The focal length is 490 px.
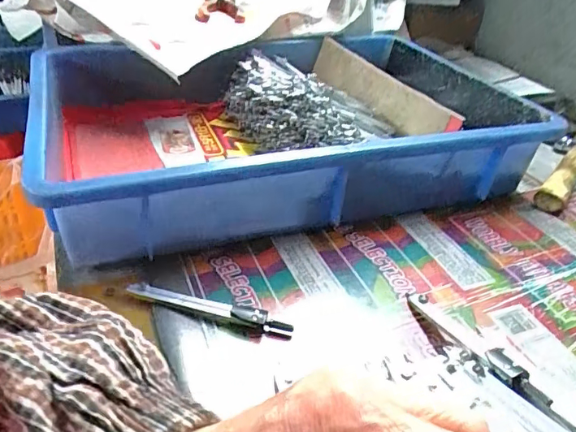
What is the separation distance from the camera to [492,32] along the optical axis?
0.713 m

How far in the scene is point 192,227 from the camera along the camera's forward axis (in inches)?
14.08

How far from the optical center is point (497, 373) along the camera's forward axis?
10.88 inches

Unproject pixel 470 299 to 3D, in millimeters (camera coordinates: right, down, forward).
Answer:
(129, 59, 357)

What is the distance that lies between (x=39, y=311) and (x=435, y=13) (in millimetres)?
671

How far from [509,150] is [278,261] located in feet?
0.700

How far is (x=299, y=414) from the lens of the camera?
0.143 meters

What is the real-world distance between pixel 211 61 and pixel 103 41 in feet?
0.417

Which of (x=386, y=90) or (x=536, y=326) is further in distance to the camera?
(x=386, y=90)

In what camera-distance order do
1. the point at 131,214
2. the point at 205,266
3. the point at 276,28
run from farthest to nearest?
the point at 276,28 > the point at 205,266 > the point at 131,214

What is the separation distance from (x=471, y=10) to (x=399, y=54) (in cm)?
20.2

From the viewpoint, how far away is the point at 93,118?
0.534 m

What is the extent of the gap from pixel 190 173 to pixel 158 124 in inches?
8.97

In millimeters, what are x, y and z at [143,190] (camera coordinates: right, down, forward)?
(-93, -16, 310)

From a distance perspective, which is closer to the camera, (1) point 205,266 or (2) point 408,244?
(1) point 205,266

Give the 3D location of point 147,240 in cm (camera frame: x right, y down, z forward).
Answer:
(-10.2, 1.8, 35.1)

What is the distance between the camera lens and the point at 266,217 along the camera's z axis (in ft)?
1.242

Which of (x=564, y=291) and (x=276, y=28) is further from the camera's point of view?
(x=276, y=28)

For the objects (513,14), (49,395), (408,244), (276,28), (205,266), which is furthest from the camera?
(513,14)

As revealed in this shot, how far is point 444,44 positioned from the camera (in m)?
0.745

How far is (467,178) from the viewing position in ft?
1.399

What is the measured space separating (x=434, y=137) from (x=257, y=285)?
17.4cm

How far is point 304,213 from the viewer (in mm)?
390
